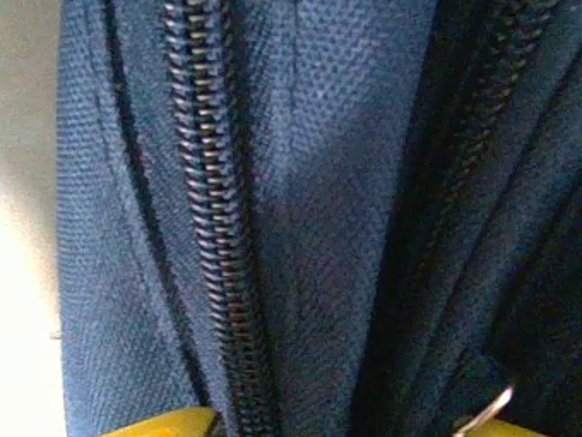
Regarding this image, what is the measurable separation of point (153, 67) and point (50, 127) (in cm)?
5.1

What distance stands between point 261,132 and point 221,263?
1.6 cm

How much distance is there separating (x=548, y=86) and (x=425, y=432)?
4.4 cm

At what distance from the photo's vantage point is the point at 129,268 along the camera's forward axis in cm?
9.0

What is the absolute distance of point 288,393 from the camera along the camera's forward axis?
8.2cm

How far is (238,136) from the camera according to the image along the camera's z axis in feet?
0.240

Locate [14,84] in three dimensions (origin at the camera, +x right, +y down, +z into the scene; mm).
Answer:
(-45, -22, 110)

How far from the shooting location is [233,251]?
7.7 cm

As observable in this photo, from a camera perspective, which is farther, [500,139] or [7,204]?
[7,204]

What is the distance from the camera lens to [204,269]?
0.258 feet

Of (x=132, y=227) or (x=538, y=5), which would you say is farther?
(x=132, y=227)

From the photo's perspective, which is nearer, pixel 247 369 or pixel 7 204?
pixel 247 369

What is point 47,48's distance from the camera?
11.1cm

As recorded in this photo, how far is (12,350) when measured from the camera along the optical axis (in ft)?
0.438

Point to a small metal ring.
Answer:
[488, 413]

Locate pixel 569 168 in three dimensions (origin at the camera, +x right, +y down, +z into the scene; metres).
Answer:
(0.030, -0.005, 0.071)

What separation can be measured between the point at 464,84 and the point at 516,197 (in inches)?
0.53

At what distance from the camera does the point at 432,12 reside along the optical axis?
0.067 metres
